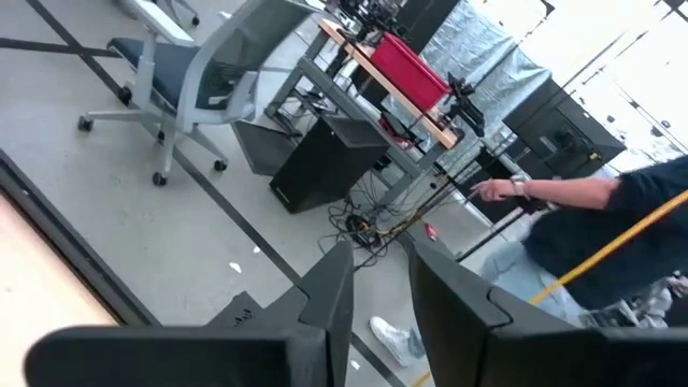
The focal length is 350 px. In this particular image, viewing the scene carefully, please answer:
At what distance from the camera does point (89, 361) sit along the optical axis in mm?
36

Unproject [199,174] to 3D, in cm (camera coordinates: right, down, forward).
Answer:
(-74.7, -10.3, 176.0)

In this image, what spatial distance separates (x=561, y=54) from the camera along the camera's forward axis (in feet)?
11.015

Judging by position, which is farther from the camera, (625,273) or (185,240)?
(185,240)

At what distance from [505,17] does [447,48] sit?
58.8 cm

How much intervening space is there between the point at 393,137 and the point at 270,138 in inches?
34.27

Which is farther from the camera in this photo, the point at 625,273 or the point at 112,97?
the point at 112,97

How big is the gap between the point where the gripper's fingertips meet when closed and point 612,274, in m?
1.105

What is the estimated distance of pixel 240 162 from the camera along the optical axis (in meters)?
2.048

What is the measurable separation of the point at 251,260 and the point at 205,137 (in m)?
0.699

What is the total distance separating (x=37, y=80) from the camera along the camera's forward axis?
1528mm

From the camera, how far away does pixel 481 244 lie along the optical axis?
2.625m

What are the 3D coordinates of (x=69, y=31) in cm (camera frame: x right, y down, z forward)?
(-150.6, -88.6, 187.1)

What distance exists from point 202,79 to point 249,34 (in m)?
0.247

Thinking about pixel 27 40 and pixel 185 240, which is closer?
pixel 185 240

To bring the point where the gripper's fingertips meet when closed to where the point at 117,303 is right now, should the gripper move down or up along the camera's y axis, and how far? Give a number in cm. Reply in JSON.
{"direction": "down", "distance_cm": 8.7}

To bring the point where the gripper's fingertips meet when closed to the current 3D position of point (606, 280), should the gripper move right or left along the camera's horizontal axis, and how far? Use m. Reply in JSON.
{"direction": "right", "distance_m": 0.702}

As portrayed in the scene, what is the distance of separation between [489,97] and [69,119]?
3509 millimetres

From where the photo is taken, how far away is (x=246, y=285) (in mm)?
1491

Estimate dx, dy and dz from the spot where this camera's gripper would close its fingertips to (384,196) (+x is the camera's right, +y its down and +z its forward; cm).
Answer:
(27.1, -1.0, 251.0)

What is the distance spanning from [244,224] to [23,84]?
1099 mm

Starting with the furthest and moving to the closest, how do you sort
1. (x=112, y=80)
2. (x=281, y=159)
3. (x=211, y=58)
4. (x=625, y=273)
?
(x=281, y=159) → (x=112, y=80) → (x=211, y=58) → (x=625, y=273)

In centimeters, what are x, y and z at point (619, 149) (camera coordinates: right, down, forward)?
(162.2, -26.8, 204.9)

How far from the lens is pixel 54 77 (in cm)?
159.8

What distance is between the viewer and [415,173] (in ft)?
7.668

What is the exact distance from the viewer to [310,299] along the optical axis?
0.067 m

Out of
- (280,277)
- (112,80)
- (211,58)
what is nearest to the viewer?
(211,58)
